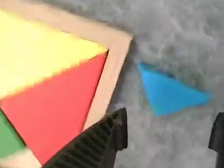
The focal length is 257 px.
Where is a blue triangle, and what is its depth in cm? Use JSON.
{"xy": [170, 93], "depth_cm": 15.0}
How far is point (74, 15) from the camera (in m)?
0.133
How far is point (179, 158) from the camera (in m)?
0.173
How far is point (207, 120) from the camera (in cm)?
16.5
